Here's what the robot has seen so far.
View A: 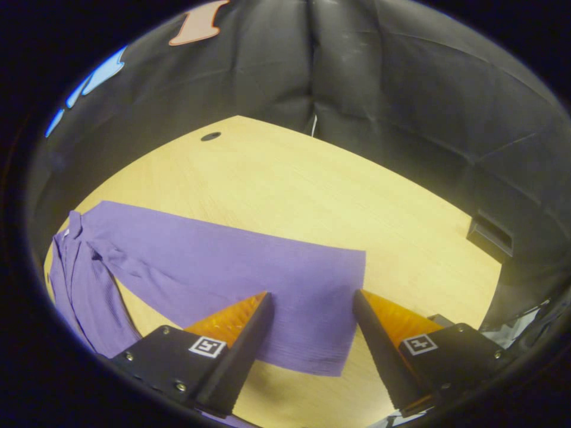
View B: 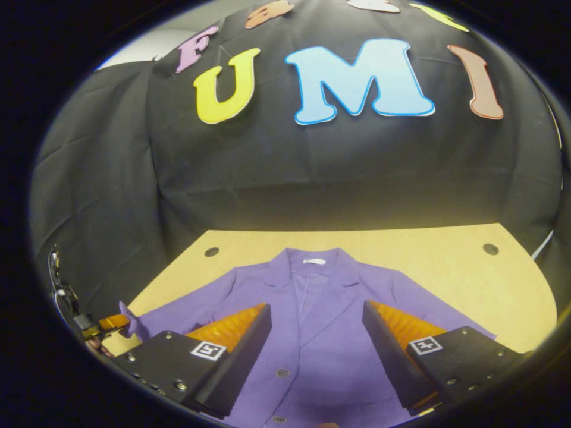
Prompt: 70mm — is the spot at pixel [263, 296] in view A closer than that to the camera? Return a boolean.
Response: false

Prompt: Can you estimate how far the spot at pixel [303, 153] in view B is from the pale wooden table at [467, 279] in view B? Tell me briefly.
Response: It comes to 533mm.

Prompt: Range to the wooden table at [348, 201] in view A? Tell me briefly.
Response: It's about 209mm away.

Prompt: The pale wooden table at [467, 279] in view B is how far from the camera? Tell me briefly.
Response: It's roughly 231mm from the lens.

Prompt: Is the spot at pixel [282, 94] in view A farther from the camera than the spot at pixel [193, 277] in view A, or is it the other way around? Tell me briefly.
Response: The spot at pixel [282, 94] in view A is further.

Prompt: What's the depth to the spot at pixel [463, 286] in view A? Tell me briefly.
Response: Somewhere near 112mm.

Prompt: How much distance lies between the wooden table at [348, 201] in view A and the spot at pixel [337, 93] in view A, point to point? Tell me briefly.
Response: I get 461mm.

